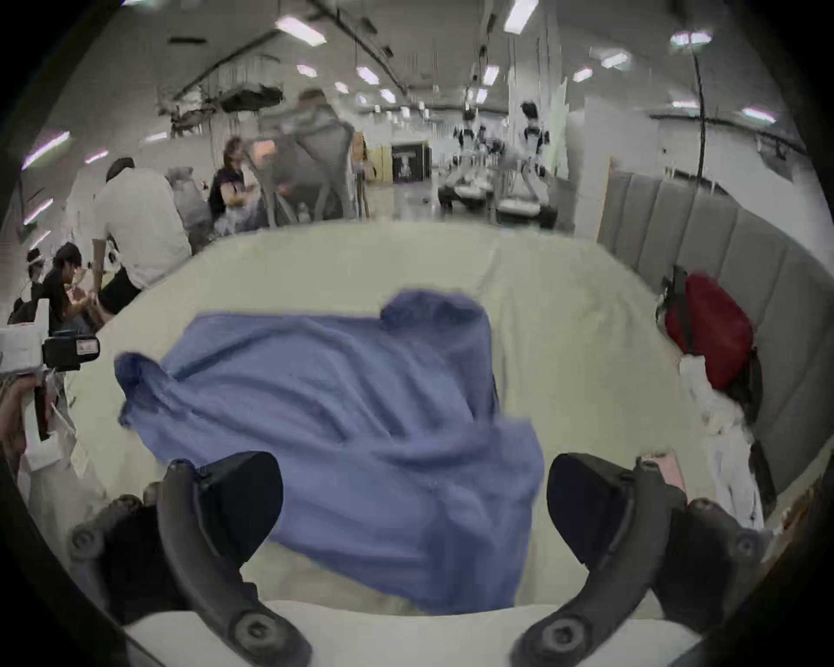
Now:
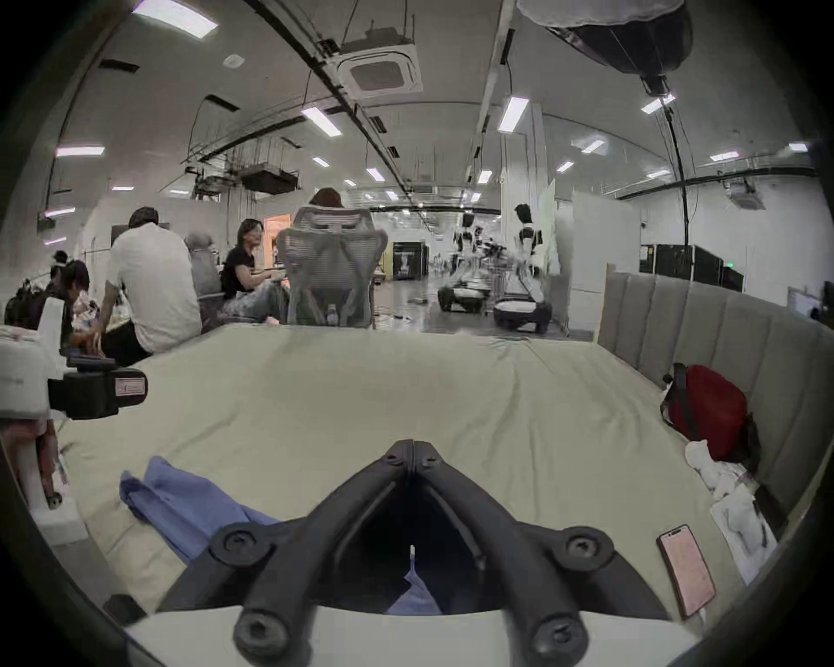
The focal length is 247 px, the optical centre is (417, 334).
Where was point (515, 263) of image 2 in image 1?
[519, 161]
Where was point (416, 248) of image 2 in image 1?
[417, 149]
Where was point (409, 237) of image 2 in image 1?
[410, 139]
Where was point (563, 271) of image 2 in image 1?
[572, 177]
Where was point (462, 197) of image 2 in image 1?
[466, 96]
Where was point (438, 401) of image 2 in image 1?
[406, 277]
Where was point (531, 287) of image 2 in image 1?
[536, 188]
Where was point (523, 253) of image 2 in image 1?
[528, 151]
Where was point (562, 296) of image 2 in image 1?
[569, 203]
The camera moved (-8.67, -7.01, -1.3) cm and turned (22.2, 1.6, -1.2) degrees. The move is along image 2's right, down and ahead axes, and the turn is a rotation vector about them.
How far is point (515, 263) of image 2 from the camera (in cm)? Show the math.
In image 1: (519, 161)
Lens distortion: too large to triangulate
Depth by eye ~ 272.4 cm
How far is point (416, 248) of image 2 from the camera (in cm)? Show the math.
In image 1: (417, 149)
Lens distortion: too large to triangulate
Depth by eye ~ 692.8 cm
